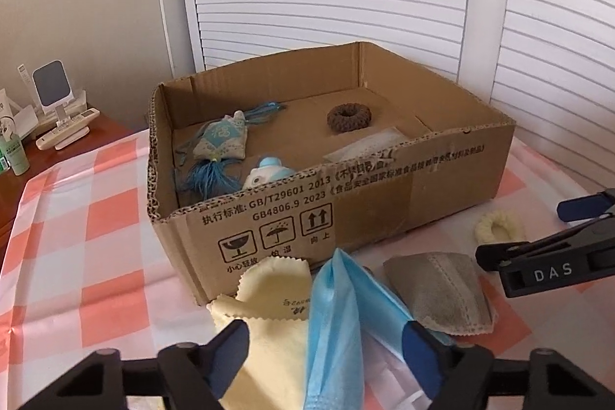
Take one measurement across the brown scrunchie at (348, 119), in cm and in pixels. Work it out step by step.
Real size ≈ 4.6 cm
Edge pixels: (326, 122), (371, 112)
Size in the image = √((371 - 326)² + (122 - 112)²) = 46 px
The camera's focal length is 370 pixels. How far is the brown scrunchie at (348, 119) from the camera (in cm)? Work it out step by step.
Depth = focal length · real size / size in the image = 370 · 4.6 / 46 = 37.0 cm
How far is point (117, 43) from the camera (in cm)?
73.1
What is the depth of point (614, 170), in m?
0.353
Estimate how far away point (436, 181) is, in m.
0.240
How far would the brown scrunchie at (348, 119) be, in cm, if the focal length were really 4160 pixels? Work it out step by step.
Depth = focal length · real size / size in the image = 4160 · 4.6 / 46 = 416.0 cm
